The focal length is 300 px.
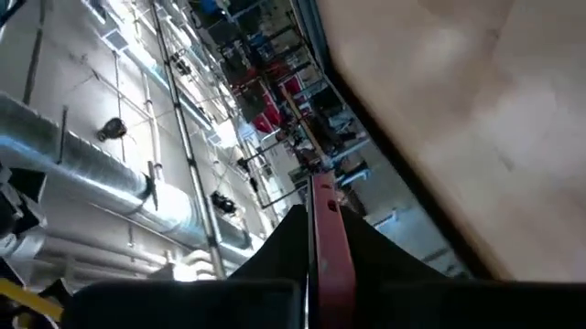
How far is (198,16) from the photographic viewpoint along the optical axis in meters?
4.16

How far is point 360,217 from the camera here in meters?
0.09

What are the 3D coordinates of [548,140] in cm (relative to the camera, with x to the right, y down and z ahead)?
(14.7, -1.5, 17.0)

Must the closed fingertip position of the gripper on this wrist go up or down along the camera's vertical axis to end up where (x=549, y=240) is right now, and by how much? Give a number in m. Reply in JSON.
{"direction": "down", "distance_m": 0.037}

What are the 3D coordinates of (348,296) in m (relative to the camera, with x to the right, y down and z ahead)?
(0.011, 0.027, 0.060)

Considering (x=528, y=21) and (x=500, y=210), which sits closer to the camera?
(x=528, y=21)

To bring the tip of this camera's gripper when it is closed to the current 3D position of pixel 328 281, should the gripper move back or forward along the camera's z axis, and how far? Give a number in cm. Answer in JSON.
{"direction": "back", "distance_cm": 4.8}

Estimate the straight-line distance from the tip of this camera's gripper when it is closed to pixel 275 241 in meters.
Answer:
0.04

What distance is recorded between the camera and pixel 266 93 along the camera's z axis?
14.372 ft

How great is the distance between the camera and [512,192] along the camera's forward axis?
23.3 centimetres

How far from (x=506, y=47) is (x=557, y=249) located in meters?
0.16

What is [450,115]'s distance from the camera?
25.8 centimetres

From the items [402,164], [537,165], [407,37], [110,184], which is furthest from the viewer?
[110,184]

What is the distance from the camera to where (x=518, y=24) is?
148mm

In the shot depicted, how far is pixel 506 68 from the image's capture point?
170 millimetres

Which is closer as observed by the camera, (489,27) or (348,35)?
(489,27)

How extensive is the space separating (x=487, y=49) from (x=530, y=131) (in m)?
0.06

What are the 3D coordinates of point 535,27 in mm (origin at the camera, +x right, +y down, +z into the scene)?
(115, -67, 140)

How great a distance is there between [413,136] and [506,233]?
0.490 feet

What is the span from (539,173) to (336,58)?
0.41 m

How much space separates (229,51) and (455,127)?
4.53m

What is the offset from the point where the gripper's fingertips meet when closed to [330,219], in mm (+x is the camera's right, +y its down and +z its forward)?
(0, -4, -25)

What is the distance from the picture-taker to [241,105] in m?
4.46

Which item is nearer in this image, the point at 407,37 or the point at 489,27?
the point at 489,27

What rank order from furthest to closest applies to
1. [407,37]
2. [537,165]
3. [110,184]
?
[110,184] → [407,37] → [537,165]

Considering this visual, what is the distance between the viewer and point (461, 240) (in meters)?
0.42

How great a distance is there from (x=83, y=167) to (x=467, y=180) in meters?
3.01
